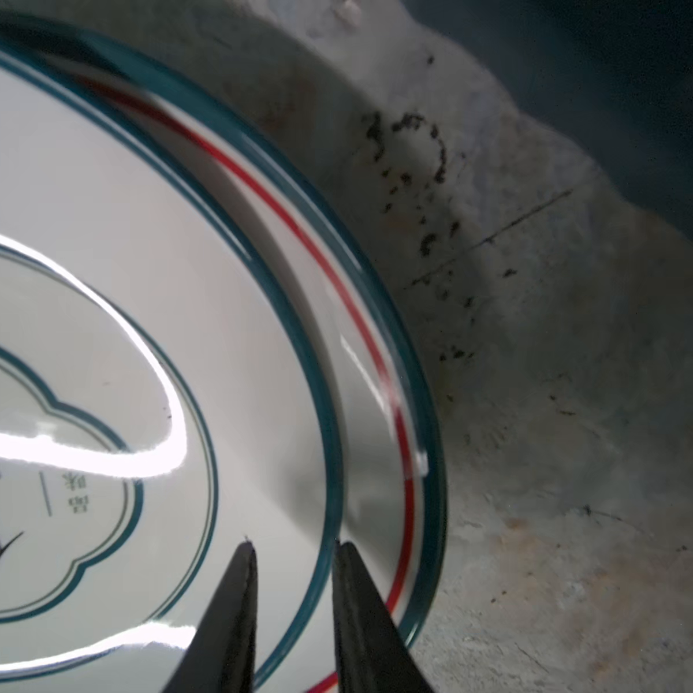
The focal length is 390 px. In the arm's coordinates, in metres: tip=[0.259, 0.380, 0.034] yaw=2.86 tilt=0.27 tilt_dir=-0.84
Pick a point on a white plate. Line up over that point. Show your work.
White plate: pixel (10, 455)
Spot straight below the gripper: (301, 517)
Offset right in the image ≈ -0.081 m
Offset up in the image ≈ 0.014 m
Image right, in the arm's axes = (cos(yaw), sin(yaw)) = (cos(2.86), sin(2.86)) = (-0.961, 0.278)
Image up, in the arm's axes = (-sin(yaw), cos(yaw)) = (-0.278, -0.961)
Move = offset right × image right + offset up × image up = -0.081 × (-0.961, 0.278) + 0.014 × (-0.278, -0.961) = (0.074, -0.036) m
Goal = tip + move = (0.259, 0.380) + (0.074, -0.036) = (0.333, 0.344) m
Distance to move = √(0.074² + (-0.036)²) = 0.082 m
Already lined up (within 0.02 m)? 0.082 ≥ 0.02, so no
